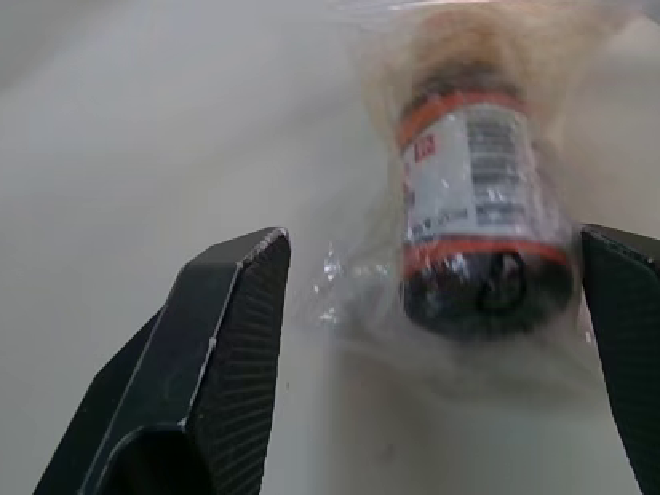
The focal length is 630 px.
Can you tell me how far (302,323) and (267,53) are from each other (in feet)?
0.250

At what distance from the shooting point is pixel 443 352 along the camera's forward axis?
0.344 ft

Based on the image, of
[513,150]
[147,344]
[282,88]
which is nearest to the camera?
[147,344]

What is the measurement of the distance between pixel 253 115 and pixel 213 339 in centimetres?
9.1

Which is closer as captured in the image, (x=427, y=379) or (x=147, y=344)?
(x=147, y=344)

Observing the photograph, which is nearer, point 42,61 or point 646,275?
point 646,275

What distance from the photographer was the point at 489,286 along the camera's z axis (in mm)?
91

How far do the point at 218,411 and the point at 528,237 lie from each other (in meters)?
0.050

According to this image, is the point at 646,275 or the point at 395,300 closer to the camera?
the point at 646,275

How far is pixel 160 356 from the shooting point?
0.066 metres

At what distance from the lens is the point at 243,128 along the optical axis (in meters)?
0.147

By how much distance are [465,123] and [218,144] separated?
66 mm

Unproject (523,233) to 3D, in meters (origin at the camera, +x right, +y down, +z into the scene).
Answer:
(0.028, -0.002, 0.089)

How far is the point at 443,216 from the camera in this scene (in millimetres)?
95

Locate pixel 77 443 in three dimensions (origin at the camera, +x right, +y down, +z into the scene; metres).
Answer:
(-0.024, 0.019, 0.062)

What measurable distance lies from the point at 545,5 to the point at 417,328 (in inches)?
2.70

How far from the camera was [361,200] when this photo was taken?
0.403 feet

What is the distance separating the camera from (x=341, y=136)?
13.2 cm

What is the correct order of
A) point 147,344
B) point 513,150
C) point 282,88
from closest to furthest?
point 147,344, point 513,150, point 282,88

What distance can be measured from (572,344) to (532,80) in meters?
0.054

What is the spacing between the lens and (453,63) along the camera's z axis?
11.7 cm

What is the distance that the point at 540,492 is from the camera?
8.7 centimetres

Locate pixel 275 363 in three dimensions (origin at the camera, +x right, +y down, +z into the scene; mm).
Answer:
(-8, 18, 99)
